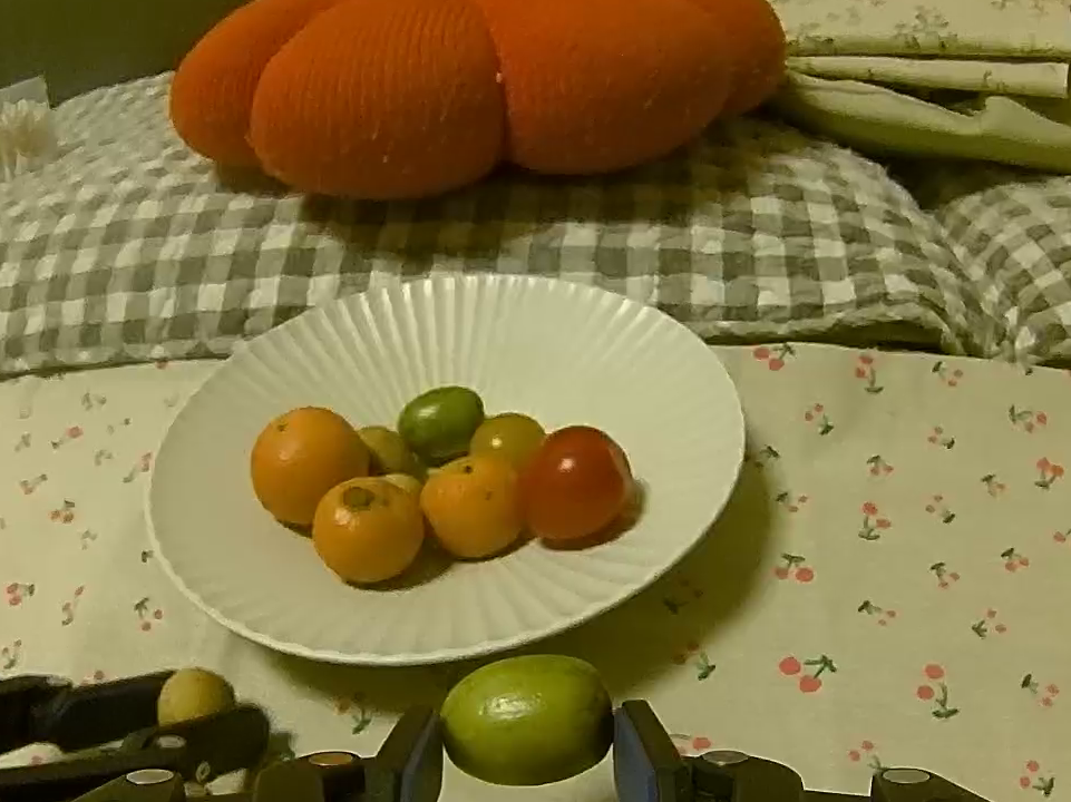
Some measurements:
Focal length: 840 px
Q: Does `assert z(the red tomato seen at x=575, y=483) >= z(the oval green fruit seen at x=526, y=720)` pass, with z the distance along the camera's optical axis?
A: yes
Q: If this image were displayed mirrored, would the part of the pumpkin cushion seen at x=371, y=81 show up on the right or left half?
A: right
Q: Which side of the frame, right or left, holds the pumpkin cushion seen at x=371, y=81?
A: left
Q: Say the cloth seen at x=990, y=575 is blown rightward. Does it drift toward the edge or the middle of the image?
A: the edge
